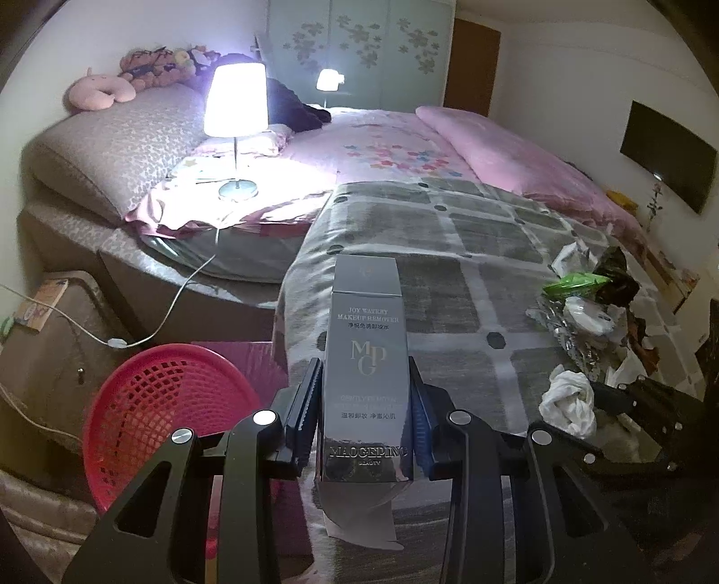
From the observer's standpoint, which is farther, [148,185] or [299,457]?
[148,185]

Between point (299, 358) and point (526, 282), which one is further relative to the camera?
point (526, 282)

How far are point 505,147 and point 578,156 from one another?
6.505ft

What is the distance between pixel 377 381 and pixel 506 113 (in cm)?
429.5

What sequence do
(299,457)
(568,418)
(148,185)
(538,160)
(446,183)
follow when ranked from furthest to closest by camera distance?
(538,160) → (148,185) → (446,183) → (568,418) → (299,457)

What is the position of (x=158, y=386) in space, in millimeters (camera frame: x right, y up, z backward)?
(-223, -97, -238)

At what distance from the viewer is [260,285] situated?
67.4 cm

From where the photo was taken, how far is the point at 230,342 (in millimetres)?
444

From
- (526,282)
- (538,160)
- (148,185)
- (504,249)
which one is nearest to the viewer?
(526,282)

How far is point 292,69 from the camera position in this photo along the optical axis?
7.800 ft

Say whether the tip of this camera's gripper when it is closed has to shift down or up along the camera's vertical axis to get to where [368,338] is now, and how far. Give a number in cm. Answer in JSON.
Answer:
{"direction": "up", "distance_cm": 2.0}

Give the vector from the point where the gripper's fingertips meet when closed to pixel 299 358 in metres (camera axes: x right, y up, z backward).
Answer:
(-0.041, -0.006, -0.054)

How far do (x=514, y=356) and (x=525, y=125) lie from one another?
147.75 inches

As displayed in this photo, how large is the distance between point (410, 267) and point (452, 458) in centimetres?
18.6

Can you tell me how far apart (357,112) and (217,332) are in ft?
5.804

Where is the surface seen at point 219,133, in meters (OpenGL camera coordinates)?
(-0.326, 0.384, -0.500)

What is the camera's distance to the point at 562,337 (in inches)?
7.39

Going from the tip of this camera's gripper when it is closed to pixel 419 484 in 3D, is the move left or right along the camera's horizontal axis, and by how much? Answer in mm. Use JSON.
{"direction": "right", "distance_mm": 32}

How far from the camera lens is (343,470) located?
0.080 metres

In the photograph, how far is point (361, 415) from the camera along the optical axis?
89mm

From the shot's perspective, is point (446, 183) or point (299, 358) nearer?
point (299, 358)

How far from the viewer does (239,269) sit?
64.2 cm

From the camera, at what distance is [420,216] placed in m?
0.305

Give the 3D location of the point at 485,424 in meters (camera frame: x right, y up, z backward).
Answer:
(0.038, -0.038, -0.072)

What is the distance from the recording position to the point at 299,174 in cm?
73.9

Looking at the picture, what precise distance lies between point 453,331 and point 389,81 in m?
3.555

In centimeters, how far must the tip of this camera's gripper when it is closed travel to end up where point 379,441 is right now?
4.8
